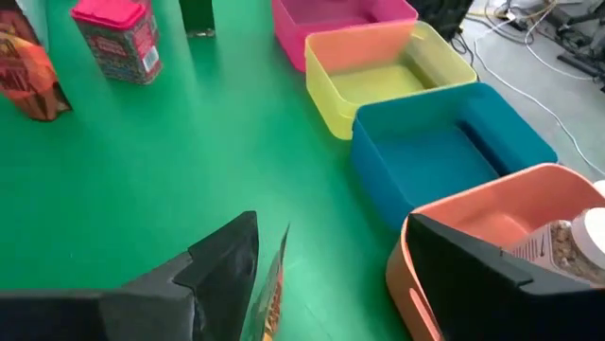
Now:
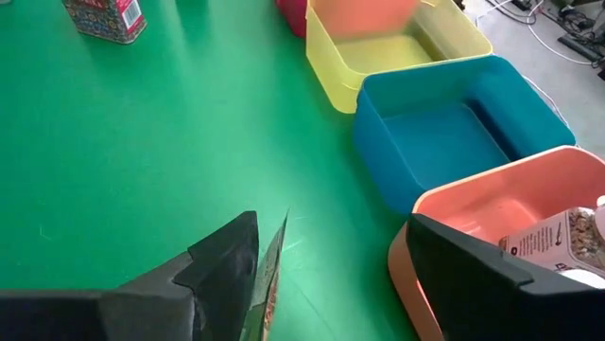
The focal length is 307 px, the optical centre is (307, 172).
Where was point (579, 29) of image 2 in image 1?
[578, 47]
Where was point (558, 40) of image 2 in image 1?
[557, 58]
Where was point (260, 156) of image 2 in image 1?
[265, 182]
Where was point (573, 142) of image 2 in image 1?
[555, 159]
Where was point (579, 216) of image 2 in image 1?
[558, 228]
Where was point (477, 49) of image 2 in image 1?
[463, 77]
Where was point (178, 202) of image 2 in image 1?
[192, 225]
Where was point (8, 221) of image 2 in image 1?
[44, 245]
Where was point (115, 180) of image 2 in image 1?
[136, 207]
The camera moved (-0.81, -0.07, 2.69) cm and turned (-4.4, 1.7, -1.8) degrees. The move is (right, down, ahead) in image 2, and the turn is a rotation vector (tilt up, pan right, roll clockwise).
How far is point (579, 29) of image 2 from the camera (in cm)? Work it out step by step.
In image 1: (578, 47)
Lens distortion: small
Corrected for the turn = (578, 47) rotated by (4.4, -1.7, 1.8) degrees = (575, 31)
Disparity in x = 575 - 579 = -4 px, too small to triangulate
Depth by eye ~ 227.0 cm
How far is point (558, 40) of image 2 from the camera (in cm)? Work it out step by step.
In image 1: (557, 58)
Lens distortion: small
Corrected for the turn = (557, 58) rotated by (4.4, -1.7, 1.8) degrees = (553, 41)
Disparity in x = 553 - 558 = -5 px, too small to triangulate
Depth by eye ~ 215.3 cm
